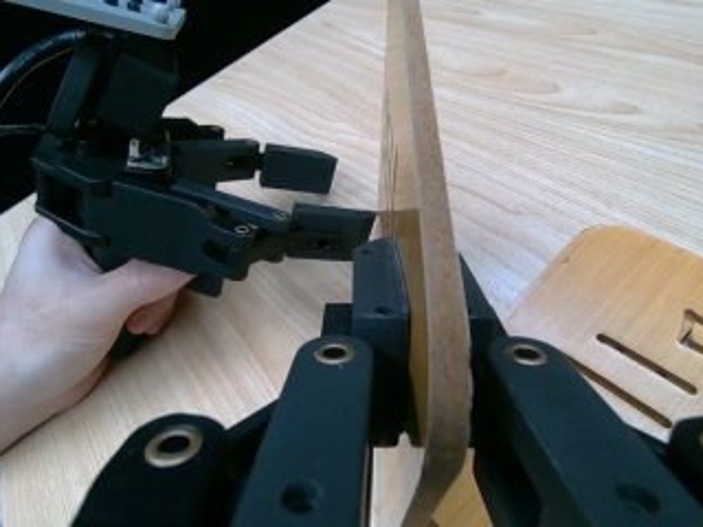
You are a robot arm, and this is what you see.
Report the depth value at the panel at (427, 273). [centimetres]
7.4 cm
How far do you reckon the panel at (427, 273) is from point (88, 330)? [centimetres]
18.1 cm
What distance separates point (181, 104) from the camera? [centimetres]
42.8 cm
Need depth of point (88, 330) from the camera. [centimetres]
20.4 cm
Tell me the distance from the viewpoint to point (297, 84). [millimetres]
384 mm
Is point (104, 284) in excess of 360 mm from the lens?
no
